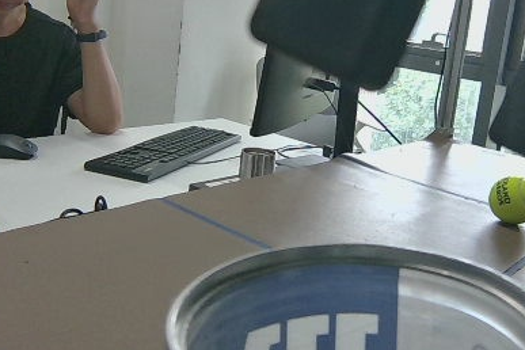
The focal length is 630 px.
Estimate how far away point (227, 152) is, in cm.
148.3
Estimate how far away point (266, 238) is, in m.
0.718
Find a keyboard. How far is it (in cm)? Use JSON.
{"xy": [149, 160], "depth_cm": 128.4}
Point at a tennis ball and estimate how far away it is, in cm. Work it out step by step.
Location: (514, 198)
Opposite edges: (514, 177), (514, 223)
Size in the image = 223 − 177 = 46 px
True size ≈ 6.2 cm
Depth = focal length × true size ÷ size in the image = 630 × 6.2 ÷ 46 = 84.9 cm
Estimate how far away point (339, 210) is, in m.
0.846
